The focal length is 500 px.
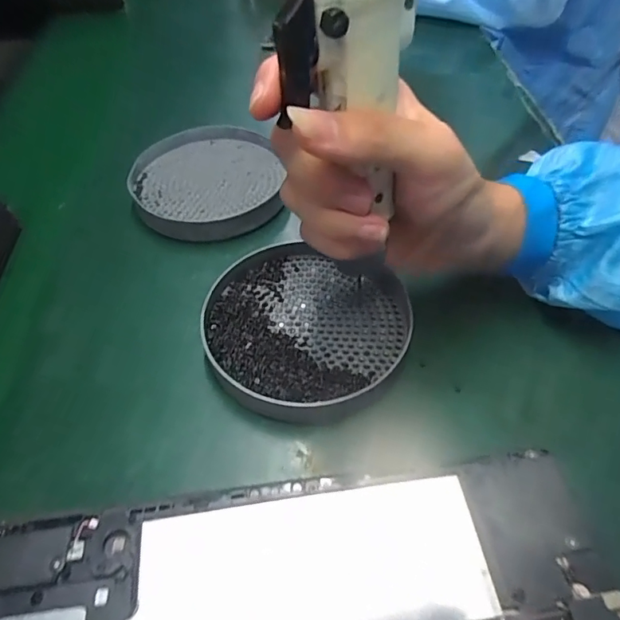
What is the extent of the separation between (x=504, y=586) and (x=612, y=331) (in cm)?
16.7

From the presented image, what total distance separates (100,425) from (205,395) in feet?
0.180

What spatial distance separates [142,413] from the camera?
0.863ft

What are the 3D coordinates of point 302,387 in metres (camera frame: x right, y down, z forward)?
(-0.004, 0.040, 0.255)

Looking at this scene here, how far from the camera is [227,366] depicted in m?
0.270

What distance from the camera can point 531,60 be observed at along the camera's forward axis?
691mm

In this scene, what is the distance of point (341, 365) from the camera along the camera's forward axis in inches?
10.66

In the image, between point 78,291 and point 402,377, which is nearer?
point 402,377

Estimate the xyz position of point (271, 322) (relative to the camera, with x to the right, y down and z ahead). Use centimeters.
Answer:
(-2.2, 0.7, 29.0)

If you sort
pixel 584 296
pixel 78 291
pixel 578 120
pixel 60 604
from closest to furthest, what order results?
1. pixel 60 604
2. pixel 584 296
3. pixel 78 291
4. pixel 578 120

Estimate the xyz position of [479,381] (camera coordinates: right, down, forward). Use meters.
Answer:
(0.093, 0.039, 0.274)

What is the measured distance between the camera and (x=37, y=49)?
677mm

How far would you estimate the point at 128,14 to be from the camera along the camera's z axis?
65.5 centimetres

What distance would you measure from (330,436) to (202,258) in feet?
0.503

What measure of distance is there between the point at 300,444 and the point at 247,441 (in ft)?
0.089

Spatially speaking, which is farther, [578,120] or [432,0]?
[578,120]

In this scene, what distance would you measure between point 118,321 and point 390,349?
0.531 ft

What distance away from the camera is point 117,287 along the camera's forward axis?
317 mm

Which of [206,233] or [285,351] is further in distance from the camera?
[206,233]

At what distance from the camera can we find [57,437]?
0.254 m

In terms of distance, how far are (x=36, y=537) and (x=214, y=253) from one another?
0.196m

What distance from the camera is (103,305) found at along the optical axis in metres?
0.308

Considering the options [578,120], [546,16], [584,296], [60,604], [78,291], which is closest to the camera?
[60,604]
